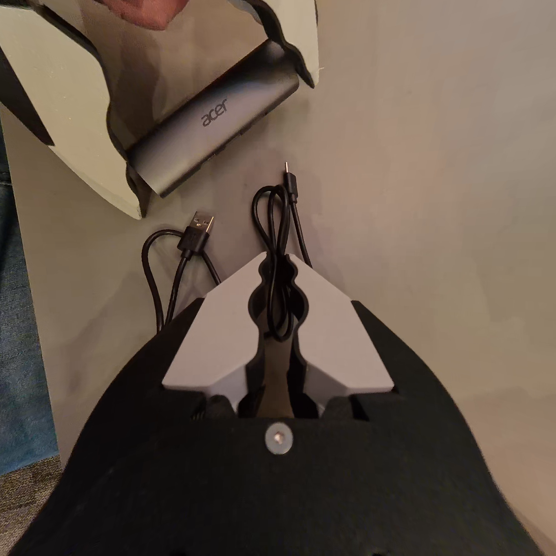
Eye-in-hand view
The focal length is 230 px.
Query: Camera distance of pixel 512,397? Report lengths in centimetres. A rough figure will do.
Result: Around 15 centimeters.
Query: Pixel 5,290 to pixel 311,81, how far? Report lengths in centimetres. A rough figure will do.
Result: Around 26 centimeters.
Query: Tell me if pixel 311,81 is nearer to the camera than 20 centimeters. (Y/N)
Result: Y.
